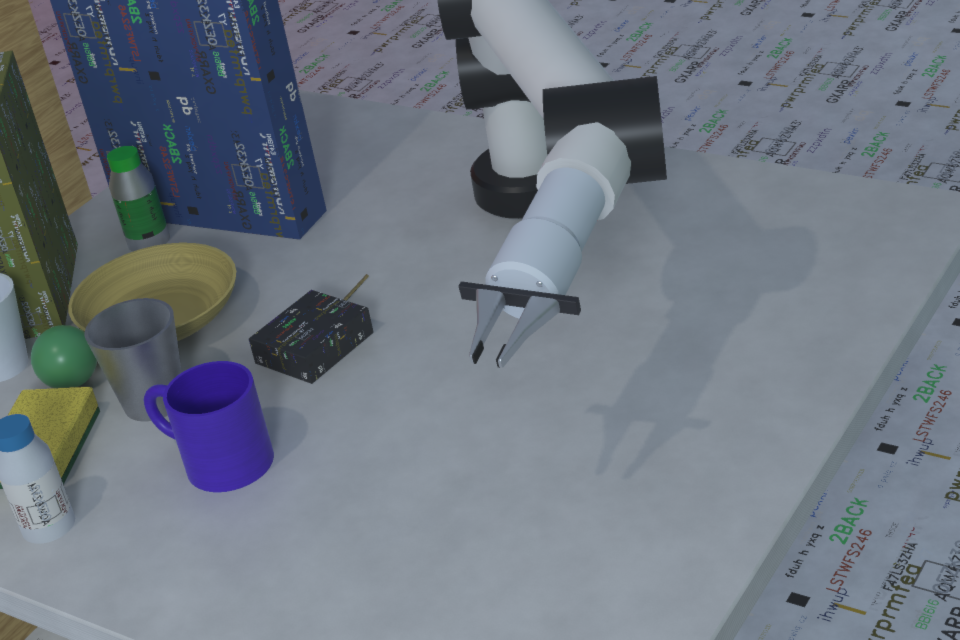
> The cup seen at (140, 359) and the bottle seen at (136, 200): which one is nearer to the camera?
The cup
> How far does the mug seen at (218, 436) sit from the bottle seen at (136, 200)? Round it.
0.4 meters
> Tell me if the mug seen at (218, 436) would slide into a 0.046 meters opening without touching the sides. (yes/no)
No
